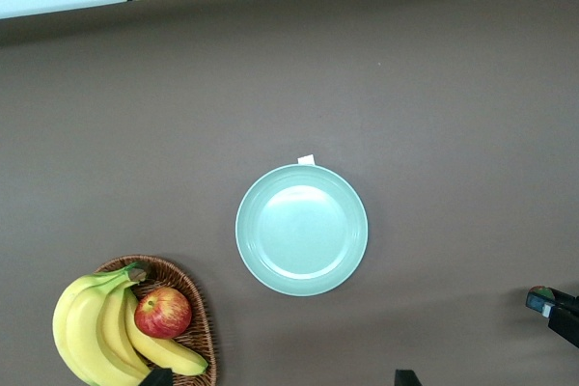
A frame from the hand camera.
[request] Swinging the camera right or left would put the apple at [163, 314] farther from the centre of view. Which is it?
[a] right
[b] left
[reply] [a] right
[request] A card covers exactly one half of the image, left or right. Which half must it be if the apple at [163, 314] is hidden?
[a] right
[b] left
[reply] [b] left
